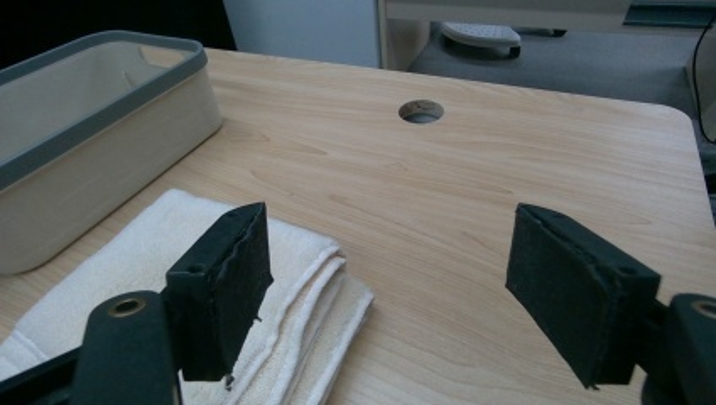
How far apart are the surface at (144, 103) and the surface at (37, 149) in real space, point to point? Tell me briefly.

Close to 88 mm.

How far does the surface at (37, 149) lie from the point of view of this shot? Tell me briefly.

About 260 mm.

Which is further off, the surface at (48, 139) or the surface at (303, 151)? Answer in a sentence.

The farther one is the surface at (303, 151).

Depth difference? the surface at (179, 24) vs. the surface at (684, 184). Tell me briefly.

Close to 998 mm.

